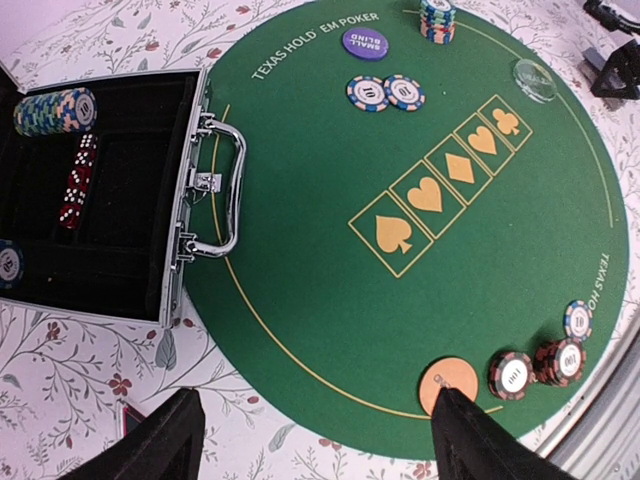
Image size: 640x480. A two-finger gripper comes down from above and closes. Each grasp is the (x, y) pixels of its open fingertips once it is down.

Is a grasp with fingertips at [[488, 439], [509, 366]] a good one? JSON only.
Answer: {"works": false, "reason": "finger_hits_object"}

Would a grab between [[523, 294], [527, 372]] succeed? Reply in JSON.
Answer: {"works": false, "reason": "finger_hits_object"}

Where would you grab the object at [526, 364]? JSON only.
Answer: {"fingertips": [[499, 413], [516, 339]]}

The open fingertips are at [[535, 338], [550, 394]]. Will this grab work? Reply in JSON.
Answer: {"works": true}

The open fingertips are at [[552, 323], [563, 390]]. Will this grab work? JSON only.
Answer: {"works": true}

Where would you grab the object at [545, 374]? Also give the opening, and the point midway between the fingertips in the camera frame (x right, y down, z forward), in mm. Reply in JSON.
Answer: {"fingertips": [[549, 396], [557, 326]], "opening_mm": 62, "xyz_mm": [204, 108, 231]}

